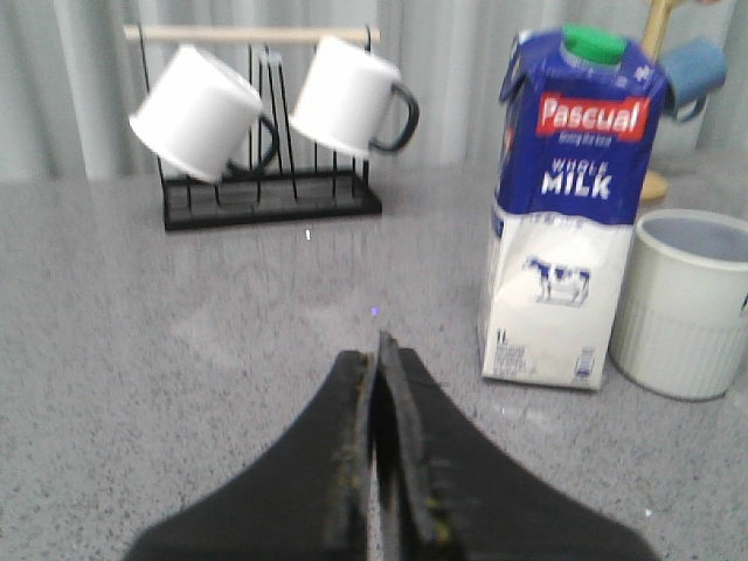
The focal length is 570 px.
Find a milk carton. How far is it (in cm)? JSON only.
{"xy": [582, 92], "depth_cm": 29.8}
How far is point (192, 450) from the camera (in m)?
0.32
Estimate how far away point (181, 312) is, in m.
0.44
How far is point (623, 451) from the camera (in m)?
0.32
